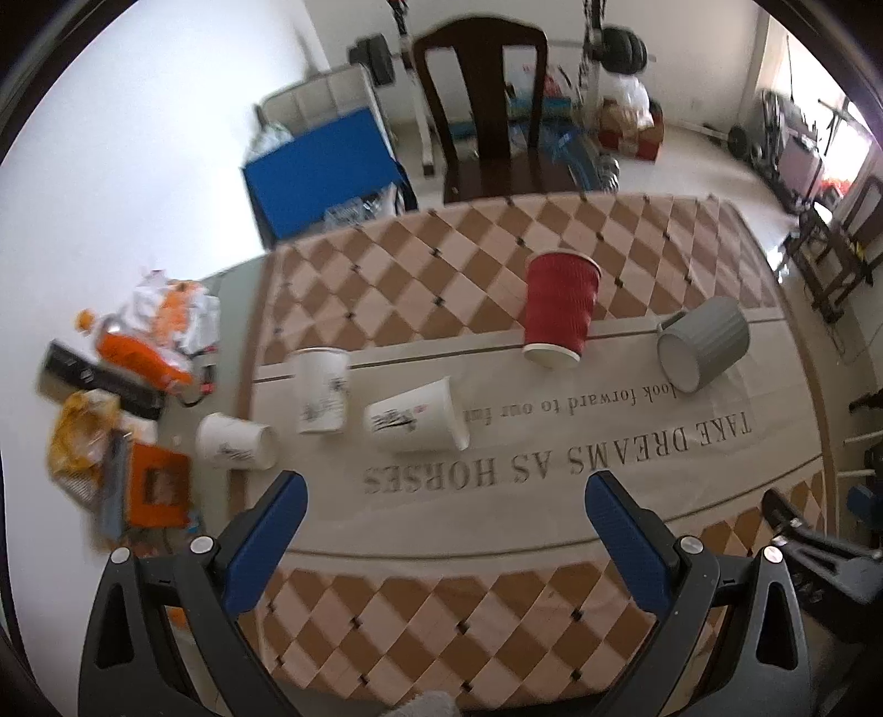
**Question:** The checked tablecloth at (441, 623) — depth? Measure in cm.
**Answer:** 29.0

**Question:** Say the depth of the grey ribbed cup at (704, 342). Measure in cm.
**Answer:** 27.4

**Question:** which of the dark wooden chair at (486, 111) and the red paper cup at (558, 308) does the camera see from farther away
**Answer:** dark wooden chair

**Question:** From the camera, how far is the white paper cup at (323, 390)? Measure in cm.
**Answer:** 34.7

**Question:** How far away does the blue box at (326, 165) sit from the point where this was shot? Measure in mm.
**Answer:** 855

